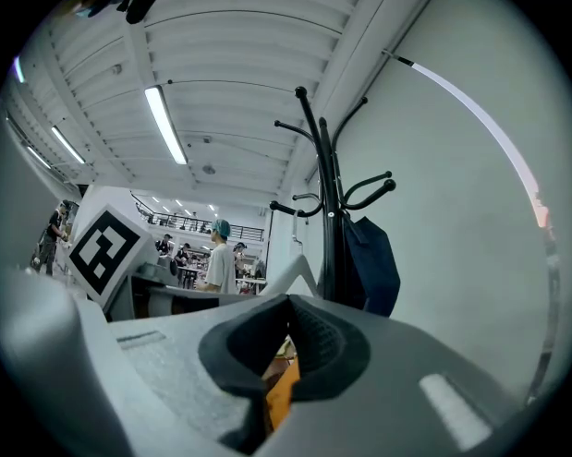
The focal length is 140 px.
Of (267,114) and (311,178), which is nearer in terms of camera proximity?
(267,114)

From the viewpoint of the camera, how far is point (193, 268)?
12.080 ft

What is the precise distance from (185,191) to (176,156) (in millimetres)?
1436

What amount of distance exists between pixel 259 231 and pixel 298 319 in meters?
3.542

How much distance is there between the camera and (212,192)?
279.9 centimetres

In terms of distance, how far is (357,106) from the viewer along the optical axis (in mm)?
312

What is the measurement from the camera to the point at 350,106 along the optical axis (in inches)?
37.86

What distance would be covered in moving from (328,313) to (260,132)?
2.125 metres

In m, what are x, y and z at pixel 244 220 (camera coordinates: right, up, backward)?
(-1.096, 0.217, -3.593)

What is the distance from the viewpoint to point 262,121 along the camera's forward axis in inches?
59.18

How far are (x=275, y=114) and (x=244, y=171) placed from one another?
4.055ft

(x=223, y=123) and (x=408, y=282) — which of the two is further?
(x=223, y=123)

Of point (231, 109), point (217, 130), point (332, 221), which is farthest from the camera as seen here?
point (217, 130)

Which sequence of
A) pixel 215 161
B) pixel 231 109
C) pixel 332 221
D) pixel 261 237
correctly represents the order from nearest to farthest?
1. pixel 332 221
2. pixel 231 109
3. pixel 215 161
4. pixel 261 237

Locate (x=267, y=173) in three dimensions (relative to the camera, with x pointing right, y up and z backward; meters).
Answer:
(-0.342, 1.020, -2.449)

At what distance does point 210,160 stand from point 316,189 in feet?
6.244

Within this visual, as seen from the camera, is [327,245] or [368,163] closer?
[327,245]

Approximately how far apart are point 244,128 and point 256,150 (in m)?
0.395

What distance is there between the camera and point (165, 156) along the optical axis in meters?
1.906

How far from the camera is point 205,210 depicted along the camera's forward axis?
11.820 ft

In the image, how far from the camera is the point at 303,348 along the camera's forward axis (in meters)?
0.083

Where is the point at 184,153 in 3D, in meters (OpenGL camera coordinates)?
(-1.440, 1.048, -1.576)

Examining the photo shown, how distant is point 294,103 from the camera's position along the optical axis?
4.162ft
